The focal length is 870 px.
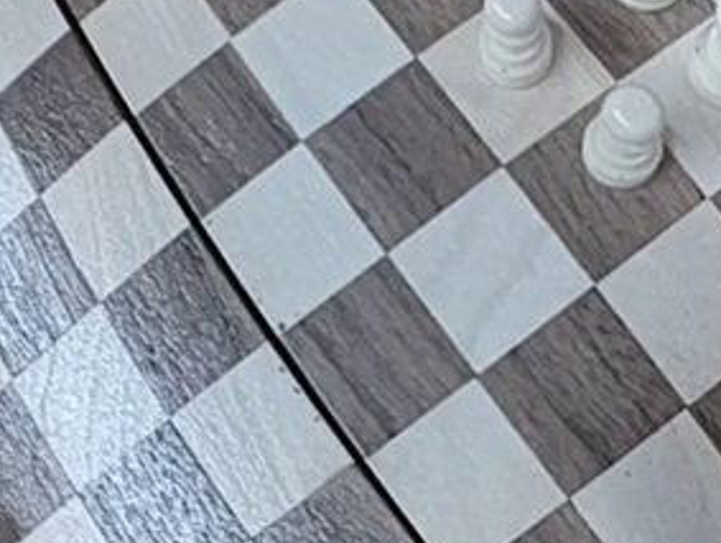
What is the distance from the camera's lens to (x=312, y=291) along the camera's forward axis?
178mm

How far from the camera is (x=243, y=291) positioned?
18.1cm

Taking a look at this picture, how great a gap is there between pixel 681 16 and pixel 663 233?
48mm

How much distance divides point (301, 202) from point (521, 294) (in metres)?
0.049

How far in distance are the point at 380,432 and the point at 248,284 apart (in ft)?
0.135

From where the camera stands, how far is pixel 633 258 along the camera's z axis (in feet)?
0.544

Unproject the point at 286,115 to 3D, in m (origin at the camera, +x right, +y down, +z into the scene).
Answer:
(-0.016, -0.033, 0.184)

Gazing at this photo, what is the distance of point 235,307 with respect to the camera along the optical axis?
181 millimetres

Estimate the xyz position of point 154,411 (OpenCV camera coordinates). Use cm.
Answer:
(-4.5, 3.0, 18.2)

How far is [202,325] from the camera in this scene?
0.182 metres

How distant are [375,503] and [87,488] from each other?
0.066 metres

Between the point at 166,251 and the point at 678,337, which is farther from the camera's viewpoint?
the point at 166,251

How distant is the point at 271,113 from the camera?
185 millimetres

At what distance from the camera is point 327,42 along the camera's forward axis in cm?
18.5

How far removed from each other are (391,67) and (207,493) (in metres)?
0.098

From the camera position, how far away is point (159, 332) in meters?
0.184

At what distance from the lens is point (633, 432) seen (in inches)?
6.36

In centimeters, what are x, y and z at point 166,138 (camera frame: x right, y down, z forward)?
(-4.4, -2.9, 18.9)

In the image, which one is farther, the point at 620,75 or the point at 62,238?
the point at 62,238

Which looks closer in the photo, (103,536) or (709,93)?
(709,93)
